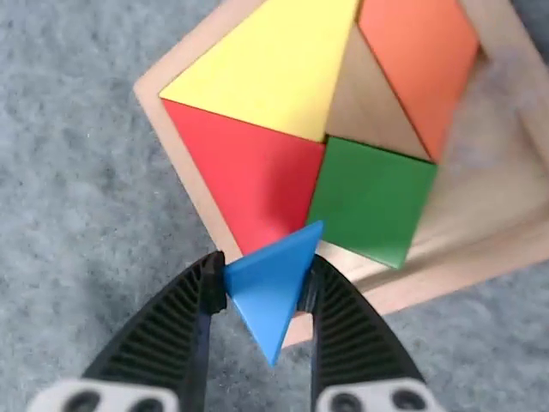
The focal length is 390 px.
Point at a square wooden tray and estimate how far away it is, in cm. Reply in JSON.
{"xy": [430, 279], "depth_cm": 12.5}
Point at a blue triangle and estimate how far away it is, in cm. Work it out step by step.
Pixel: (269, 296)
Edge pixels: (225, 269), (300, 294)
Size in the image = sqrt((300 - 225)^2 + (294 - 269)^2) = 79 px
Actual size ≈ 2.4 cm
Depth = focal length * actual size / size in the image = 390 * 2.4 / 79 = 11.8 cm
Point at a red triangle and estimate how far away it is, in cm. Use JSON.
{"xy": [257, 176], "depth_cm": 14.2}
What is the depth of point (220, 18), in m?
0.137
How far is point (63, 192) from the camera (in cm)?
19.0
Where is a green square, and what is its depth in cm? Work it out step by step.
Pixel: (374, 196)
Edge pixels: (316, 186), (419, 217)
Size in the image = sqrt((419 - 316)^2 + (217 - 186)^2) = 108 px
Actual size ≈ 3.5 cm
Depth = focal length * actual size / size in the image = 390 * 3.5 / 108 = 12.6 cm
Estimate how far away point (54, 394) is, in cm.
7.0
